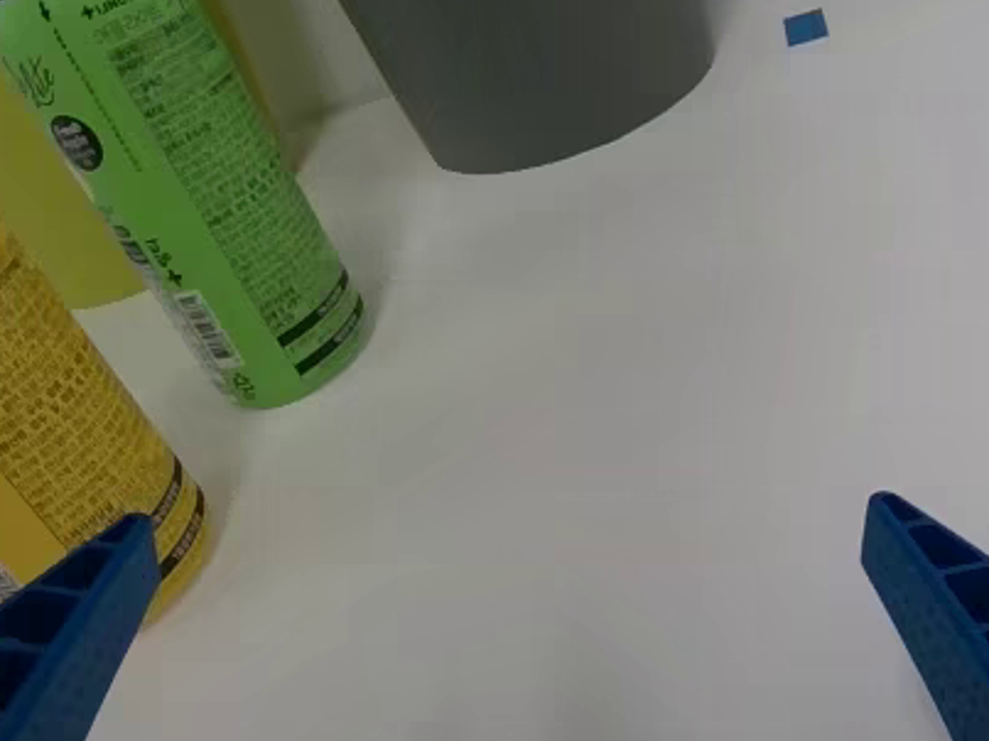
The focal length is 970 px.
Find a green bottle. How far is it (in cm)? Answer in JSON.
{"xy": [104, 35], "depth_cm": 28.3}
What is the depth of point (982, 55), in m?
0.373
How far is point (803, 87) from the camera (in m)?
0.410
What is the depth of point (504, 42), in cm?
41.1
